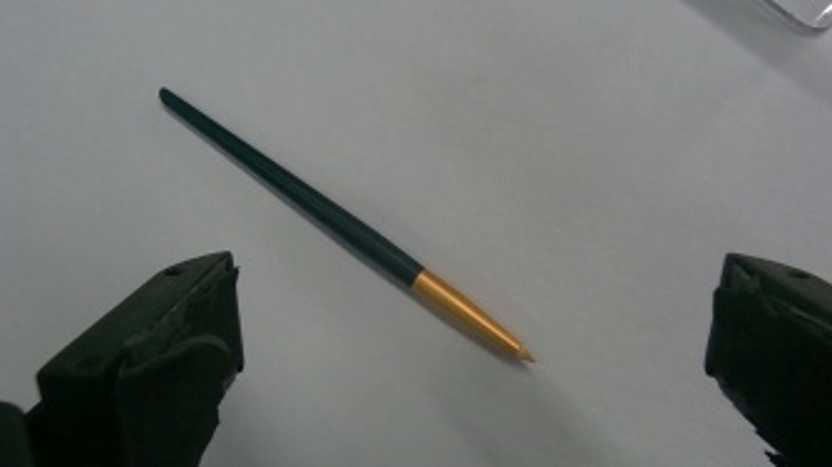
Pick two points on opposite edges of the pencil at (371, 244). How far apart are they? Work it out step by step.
Physical span ≈ 15.0 cm
Edge pixels: (162, 87), (528, 361)
Span in pixels = √((528 - 162)² + (361 - 87)²) = 457 px
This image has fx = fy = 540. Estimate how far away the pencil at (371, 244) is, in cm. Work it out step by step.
Distance from the camera = focal length · physical span / span in pixels = 540 · 15.0 / 457 = 17.7 cm
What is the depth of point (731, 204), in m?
0.173
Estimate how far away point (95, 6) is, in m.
0.198
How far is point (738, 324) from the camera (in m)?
0.084
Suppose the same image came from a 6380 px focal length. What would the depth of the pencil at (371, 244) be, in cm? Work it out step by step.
Distance from the camera = focal length · physical span / span in pixels = 6380 · 15.0 / 457 = 209.4 cm
